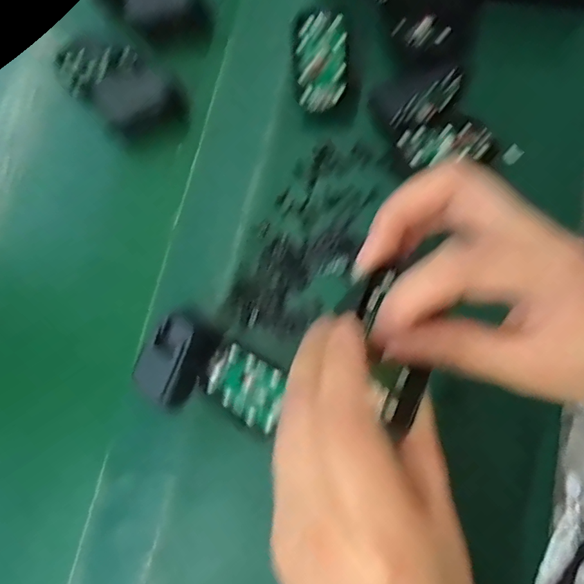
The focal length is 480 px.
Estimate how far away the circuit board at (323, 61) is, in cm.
36.8
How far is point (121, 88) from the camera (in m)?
0.378
